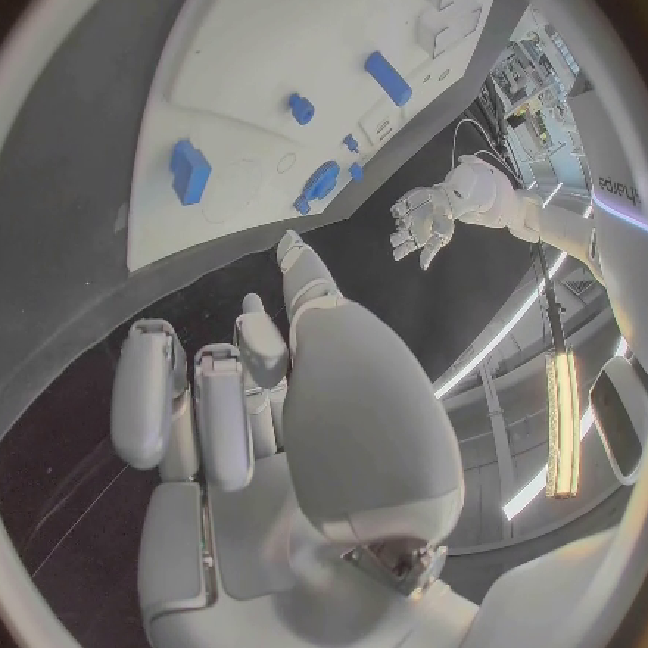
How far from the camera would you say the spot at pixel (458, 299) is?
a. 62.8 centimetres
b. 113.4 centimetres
b

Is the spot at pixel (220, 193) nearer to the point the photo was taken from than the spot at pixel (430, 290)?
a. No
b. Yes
b

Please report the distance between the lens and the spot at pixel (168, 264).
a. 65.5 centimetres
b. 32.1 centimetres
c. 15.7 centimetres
c

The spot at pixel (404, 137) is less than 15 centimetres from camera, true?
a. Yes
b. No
b

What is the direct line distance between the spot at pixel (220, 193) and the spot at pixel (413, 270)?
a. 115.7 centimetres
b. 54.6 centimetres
a

